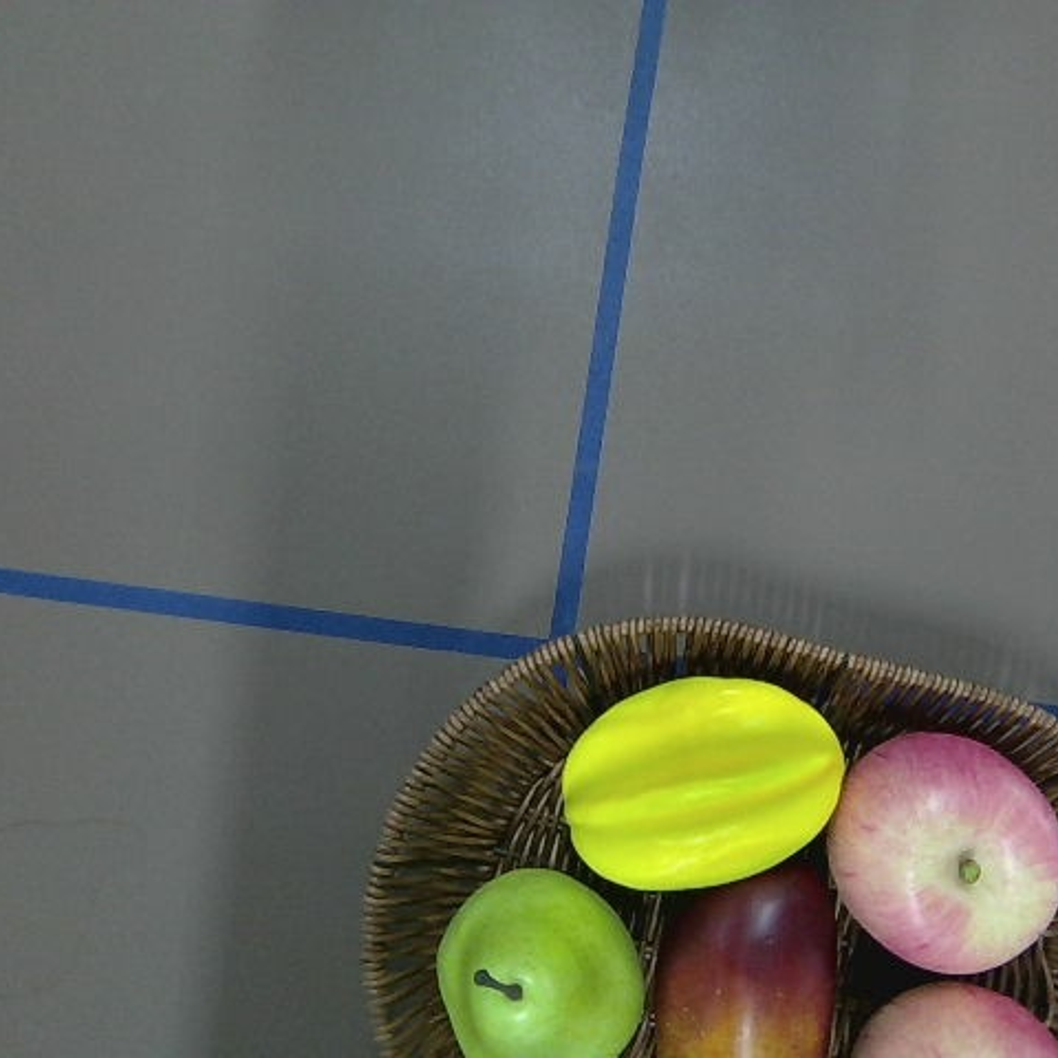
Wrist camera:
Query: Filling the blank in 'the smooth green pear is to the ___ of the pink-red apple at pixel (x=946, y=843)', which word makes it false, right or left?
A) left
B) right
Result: B) right
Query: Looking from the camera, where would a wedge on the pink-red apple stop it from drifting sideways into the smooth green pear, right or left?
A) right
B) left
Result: B) left
